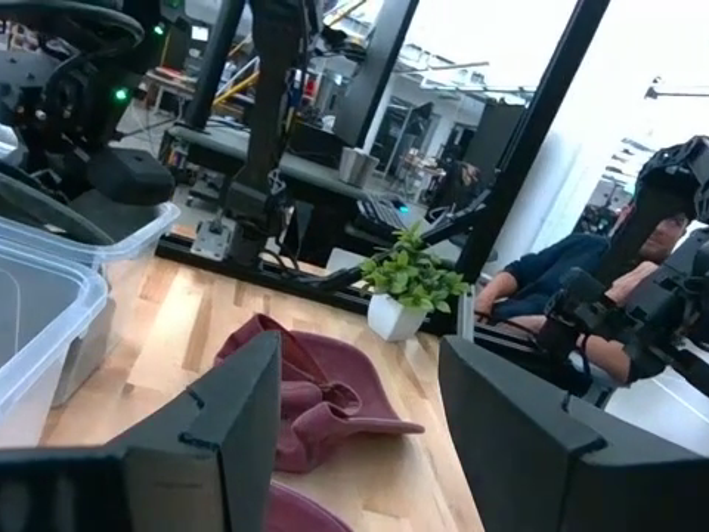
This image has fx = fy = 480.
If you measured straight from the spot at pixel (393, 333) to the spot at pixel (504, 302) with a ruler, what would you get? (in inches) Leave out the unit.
42.9
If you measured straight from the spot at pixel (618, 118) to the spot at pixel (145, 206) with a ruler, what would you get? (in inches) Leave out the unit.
149.8
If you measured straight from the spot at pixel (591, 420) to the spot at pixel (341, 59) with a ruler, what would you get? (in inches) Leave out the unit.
50.8
